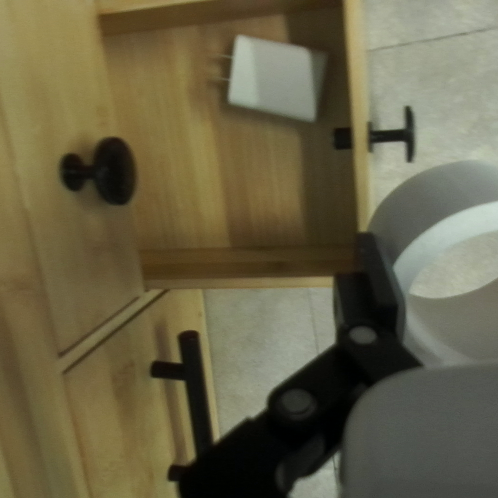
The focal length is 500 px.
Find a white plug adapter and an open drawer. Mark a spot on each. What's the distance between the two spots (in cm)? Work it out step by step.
White plug adapter: pixel (278, 79), depth ≈ 27.9 cm
Open drawer: pixel (236, 184), depth ≈ 32.4 cm
Offset across the image ≈ 6.1 cm
Depth offset = 32.4 − 27.9 = 4.5 cm
Total distance = √(offset across the image² + depth offset²) = √(6.1² + 4.5²) = 7.6 cm
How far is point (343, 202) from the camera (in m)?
0.315
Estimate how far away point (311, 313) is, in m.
0.362
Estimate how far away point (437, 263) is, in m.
0.333
